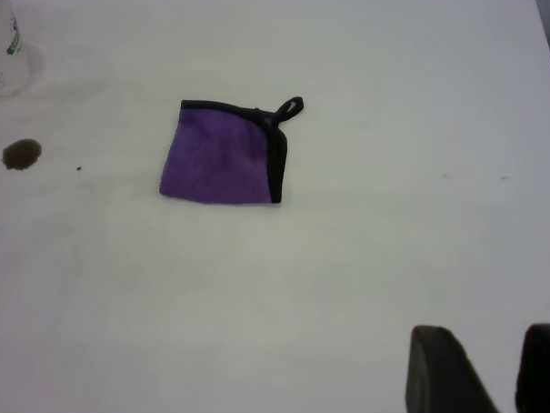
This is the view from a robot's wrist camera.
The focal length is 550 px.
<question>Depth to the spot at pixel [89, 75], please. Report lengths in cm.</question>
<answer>62.4 cm</answer>
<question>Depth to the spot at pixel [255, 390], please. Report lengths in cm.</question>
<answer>44.6 cm</answer>
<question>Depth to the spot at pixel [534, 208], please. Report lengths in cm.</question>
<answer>54.3 cm</answer>
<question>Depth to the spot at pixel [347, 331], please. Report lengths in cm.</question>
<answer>47.3 cm</answer>
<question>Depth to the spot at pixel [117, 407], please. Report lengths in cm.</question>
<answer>43.8 cm</answer>
